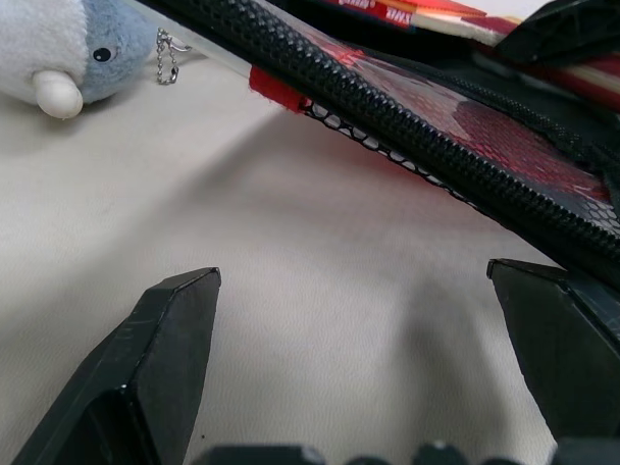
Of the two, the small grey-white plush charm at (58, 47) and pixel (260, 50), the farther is the small grey-white plush charm at (58, 47).
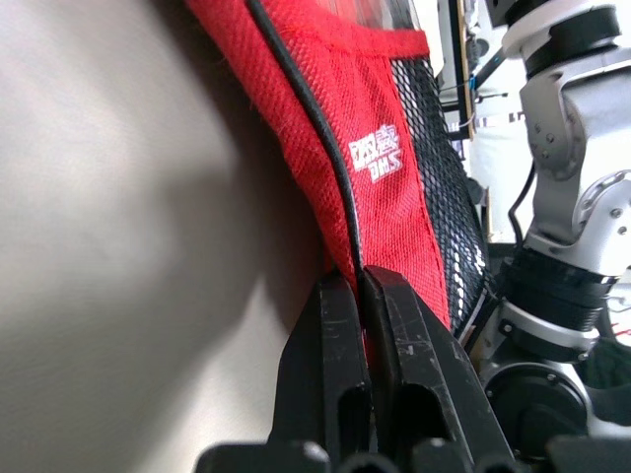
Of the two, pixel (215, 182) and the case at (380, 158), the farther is the case at (380, 158).
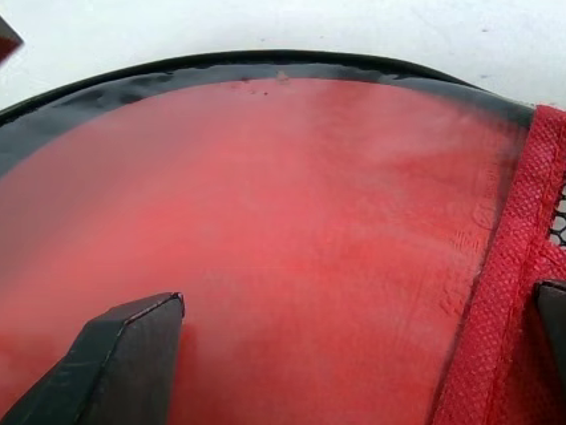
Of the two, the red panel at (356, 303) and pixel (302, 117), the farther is pixel (302, 117).
